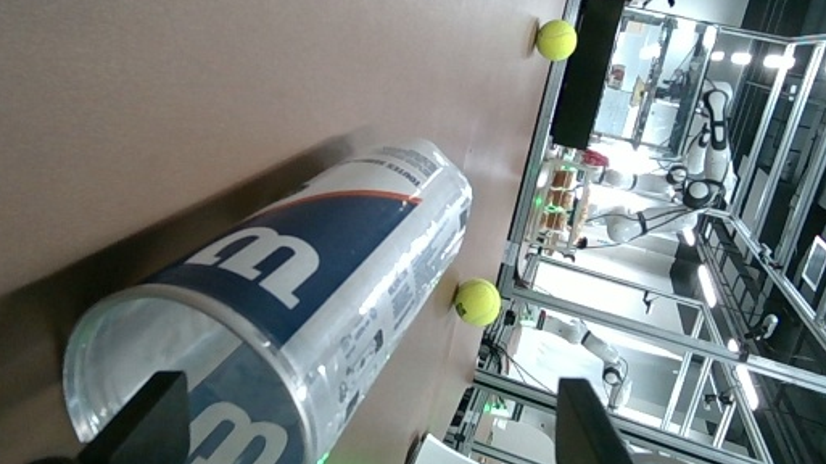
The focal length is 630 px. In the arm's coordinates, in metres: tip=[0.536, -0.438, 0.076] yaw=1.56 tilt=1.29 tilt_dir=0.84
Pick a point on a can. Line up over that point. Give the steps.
Can: pixel (280, 318)
Where the gripper would land: (320, 393)
Offset right in the image ~ 0.010 m (measured in the arm's xy plane; from this camera angle, the point appears left of the landing spot)
Offset up in the image ~ 0.015 m
Image right, in the arm's axes = (cos(yaw), sin(yaw)) = (cos(1.56), sin(1.56)) = (0.011, 1.000)
Image up, in the arm's axes = (-sin(yaw), cos(yaw)) = (-1.000, 0.011)
Move = offset right * image right + offset up * image up = 0.010 * (0.011, 1.000) + 0.015 * (-1.000, 0.011) = (-0.015, 0.010) m
Target = tip + move = (0.536, -0.438) + (-0.015, 0.010) = (0.521, -0.428) m
Length of the move = sqrt((-0.015)**2 + 0.010**2) = 0.018 m
Lined up already (within 0.02 m)? 0.018 < 0.02, so yes
